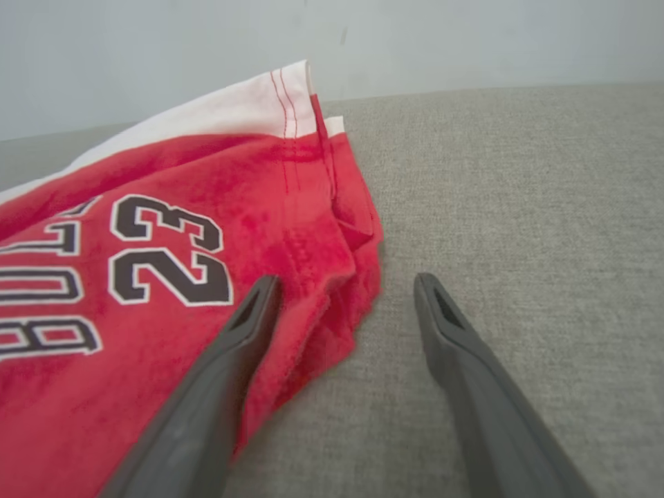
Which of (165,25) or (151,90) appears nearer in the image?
(165,25)

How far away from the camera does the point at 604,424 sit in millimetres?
70

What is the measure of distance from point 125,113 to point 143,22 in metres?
0.13

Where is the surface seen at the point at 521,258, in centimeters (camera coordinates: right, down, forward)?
(5.9, 0.3, 10.3)

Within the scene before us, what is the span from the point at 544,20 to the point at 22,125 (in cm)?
65.4

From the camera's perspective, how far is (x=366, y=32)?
318mm

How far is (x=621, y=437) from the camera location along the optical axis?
0.07m

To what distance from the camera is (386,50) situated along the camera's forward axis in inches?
12.85

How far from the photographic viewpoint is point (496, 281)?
10.0 centimetres

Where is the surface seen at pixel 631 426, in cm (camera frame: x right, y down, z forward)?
(6.7, 4.0, 6.9)

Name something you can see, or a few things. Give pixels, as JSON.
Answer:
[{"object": "shorts", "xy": [124, 291]}]

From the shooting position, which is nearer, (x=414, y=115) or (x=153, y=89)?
(x=414, y=115)

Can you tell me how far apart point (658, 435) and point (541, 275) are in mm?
46

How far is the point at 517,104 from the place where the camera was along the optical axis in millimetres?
175

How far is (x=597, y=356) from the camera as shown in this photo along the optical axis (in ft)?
0.26

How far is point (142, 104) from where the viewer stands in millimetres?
425

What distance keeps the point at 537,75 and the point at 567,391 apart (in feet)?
1.12

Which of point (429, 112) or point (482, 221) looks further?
point (429, 112)
